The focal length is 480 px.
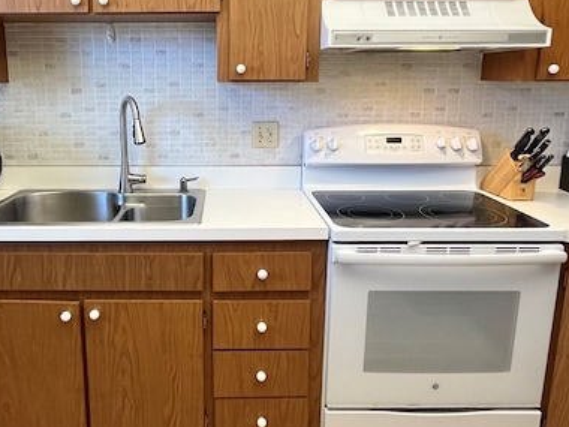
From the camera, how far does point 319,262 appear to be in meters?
1.61

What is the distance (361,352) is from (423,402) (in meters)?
0.28

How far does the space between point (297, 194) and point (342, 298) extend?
54cm

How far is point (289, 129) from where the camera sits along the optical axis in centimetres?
206

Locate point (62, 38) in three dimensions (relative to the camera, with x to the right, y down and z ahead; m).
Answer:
(-0.92, -0.72, 1.84)

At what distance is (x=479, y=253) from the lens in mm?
1598

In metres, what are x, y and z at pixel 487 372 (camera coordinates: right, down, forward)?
(0.66, 0.52, 1.75)

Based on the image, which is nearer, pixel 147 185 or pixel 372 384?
pixel 372 384

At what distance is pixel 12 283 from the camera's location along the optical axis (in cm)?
150

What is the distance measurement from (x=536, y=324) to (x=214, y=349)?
1.05 meters

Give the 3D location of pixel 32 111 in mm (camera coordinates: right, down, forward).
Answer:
(-1073, -432, 1901)

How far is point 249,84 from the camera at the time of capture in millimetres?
1994

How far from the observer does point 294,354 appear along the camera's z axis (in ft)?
5.55

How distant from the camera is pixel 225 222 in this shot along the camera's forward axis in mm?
1587

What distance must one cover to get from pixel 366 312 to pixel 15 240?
1145 mm

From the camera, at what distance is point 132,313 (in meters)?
1.58

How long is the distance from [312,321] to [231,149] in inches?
31.6

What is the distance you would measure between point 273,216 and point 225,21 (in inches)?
27.7

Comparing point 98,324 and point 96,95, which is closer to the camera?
point 98,324

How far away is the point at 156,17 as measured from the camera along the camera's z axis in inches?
67.3
